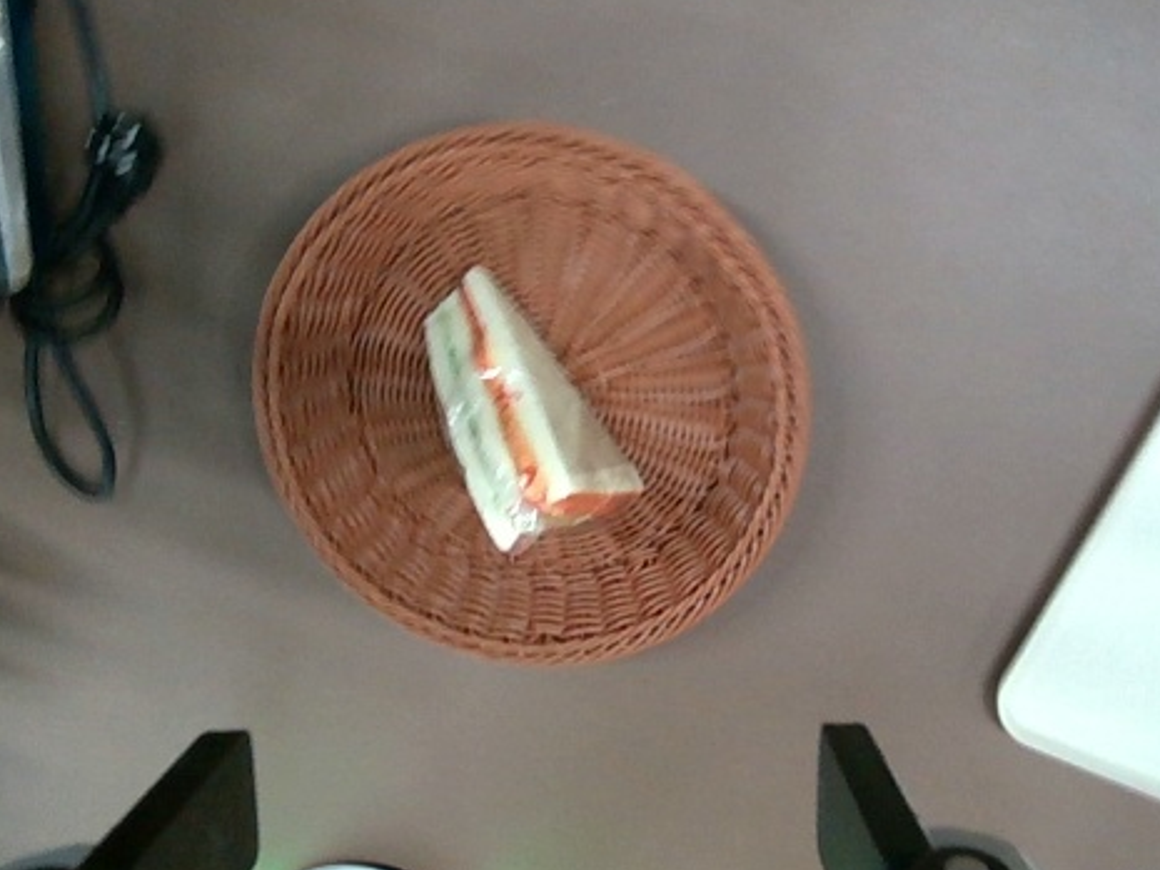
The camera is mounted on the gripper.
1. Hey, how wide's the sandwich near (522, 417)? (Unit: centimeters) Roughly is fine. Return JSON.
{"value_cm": 7}
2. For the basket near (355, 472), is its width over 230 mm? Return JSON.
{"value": true}
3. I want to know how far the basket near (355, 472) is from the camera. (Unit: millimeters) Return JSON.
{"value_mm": 555}
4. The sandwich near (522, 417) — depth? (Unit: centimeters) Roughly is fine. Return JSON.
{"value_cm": 46}
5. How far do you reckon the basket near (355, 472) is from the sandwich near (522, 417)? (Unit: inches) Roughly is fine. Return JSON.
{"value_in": 6}
